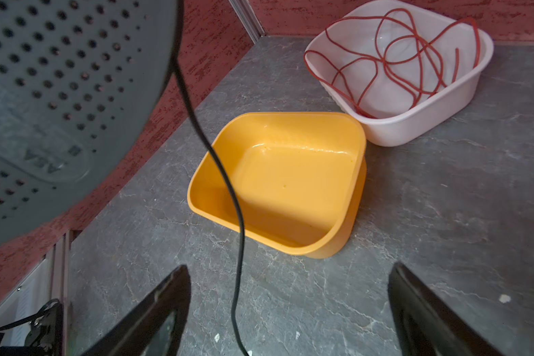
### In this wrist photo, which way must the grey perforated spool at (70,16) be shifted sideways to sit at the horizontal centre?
right

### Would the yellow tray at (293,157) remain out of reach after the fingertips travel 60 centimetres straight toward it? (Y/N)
N

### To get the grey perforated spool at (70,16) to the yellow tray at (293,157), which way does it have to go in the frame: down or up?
down

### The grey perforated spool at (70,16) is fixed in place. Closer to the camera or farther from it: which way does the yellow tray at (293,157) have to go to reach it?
closer

